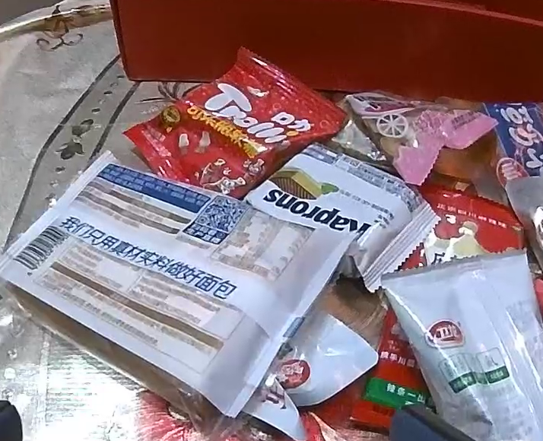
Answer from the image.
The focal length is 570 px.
How far from the camera would you say the spot at [150, 320] is in mm? Roughly is fine. Approx. 205 mm
How far from the camera would you say the spot at [42, 211] is in mm? Roughly is fine. Approx. 280 mm
How far from the camera would you say the spot at [357, 51] is in mm? Roughly is fine. Approx. 334 mm
How far from the camera would you say the spot at [249, 293] is in mm? Roughly is fine. Approx. 208 mm
How far from the camera would you say the spot at [23, 369] is in mm? Roughly is fine. Approx. 221 mm
How far from the camera would you say the spot at [199, 213] is in mm? Roughly is fine. Approx. 247 mm
